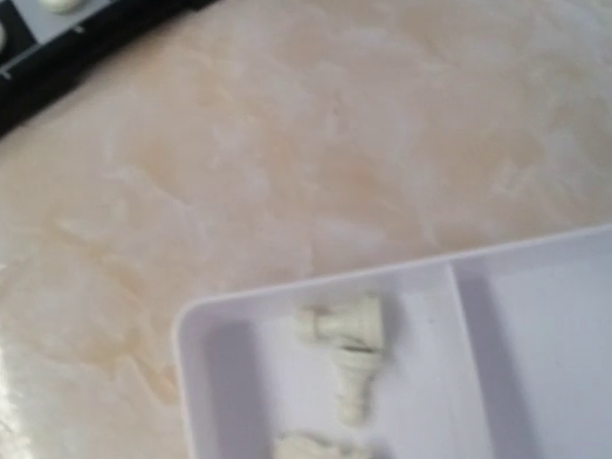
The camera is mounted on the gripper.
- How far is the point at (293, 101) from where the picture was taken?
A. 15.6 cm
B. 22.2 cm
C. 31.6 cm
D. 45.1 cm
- B.
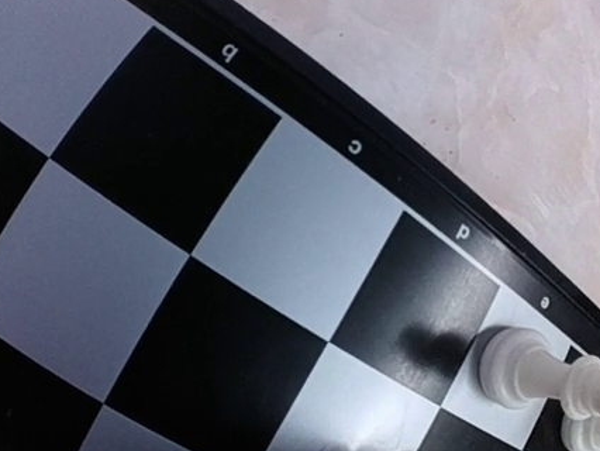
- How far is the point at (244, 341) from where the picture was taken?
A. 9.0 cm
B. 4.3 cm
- A.
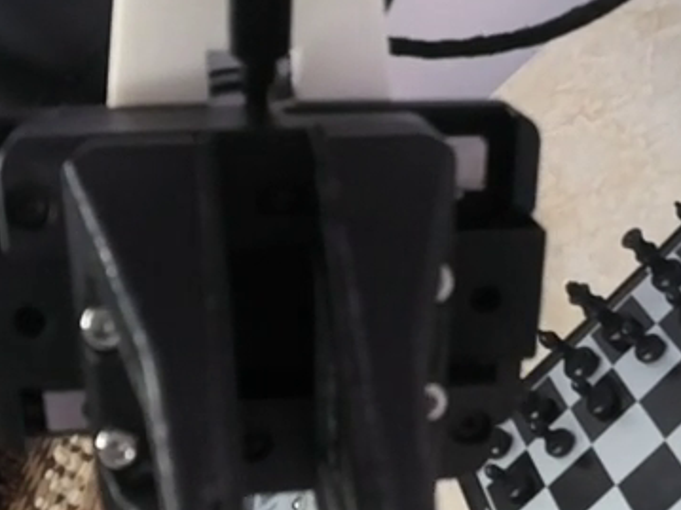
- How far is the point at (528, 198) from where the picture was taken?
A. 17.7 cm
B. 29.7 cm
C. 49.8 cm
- A.
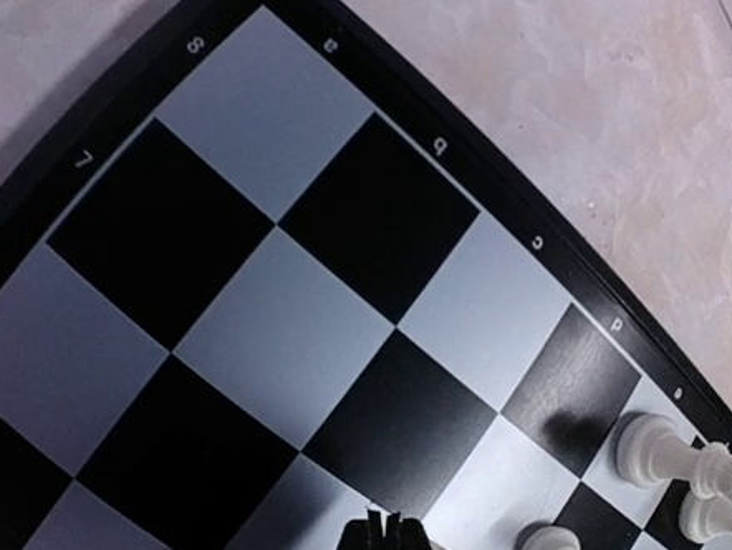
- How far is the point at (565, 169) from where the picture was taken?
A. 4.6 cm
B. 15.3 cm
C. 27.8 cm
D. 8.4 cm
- B.
